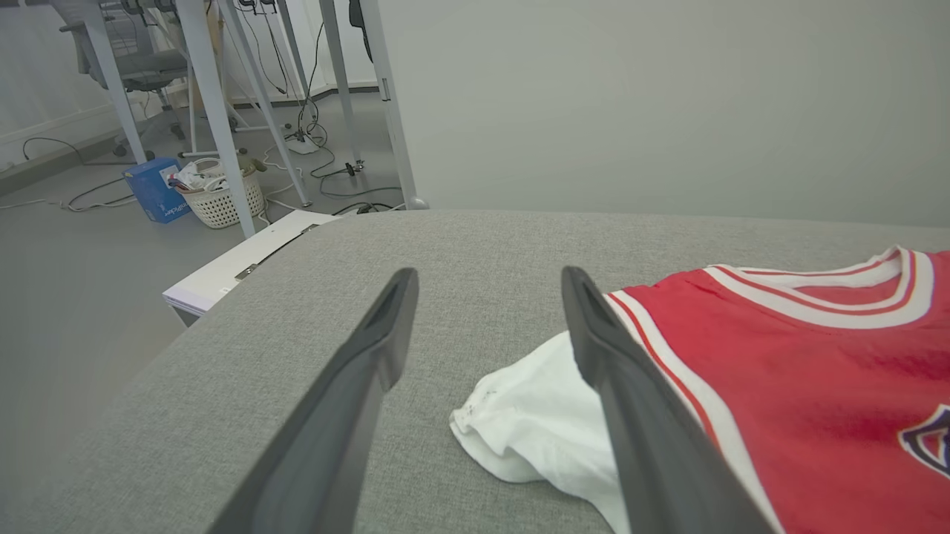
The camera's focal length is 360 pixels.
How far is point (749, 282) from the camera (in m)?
0.23
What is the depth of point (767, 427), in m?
0.16
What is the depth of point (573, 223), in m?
0.35
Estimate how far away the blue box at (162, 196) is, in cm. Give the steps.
Actual size: about 21.1 cm
Endpoints: (147, 162), (173, 219)
Size in the image = sqrt((173 - 147)^2 + (219 - 162)^2) = 63 px
Depth = focal length * actual size / size in the image = 360 * 21.1 / 63 = 120.6 cm
